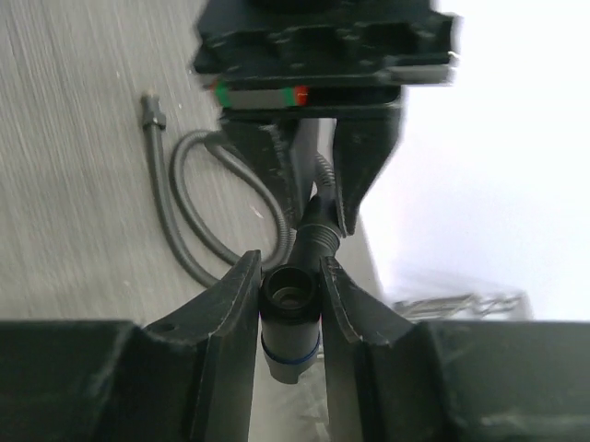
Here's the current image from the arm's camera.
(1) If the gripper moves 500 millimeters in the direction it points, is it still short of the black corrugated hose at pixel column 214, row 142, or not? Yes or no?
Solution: no
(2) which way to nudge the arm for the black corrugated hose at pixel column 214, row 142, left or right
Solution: left
